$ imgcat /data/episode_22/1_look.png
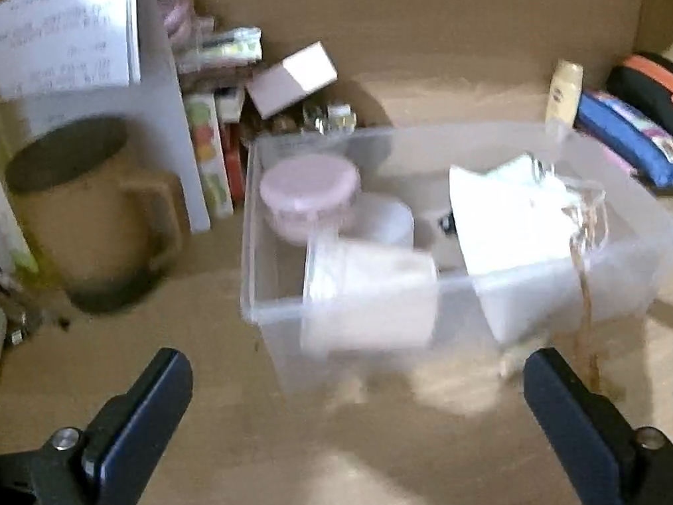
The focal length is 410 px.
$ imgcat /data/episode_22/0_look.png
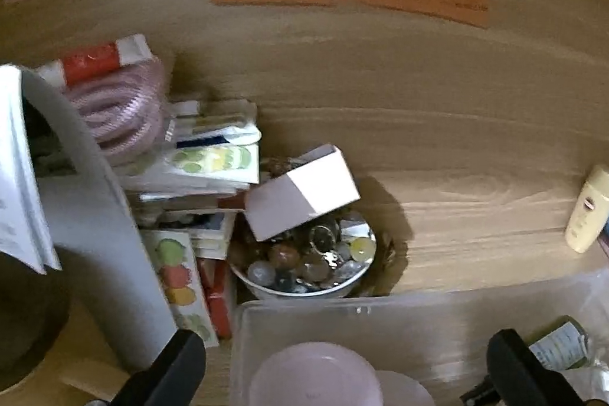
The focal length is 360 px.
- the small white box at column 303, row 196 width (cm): 3.4
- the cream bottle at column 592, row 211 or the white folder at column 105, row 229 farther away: cream bottle
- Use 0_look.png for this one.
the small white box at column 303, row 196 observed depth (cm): 22.0
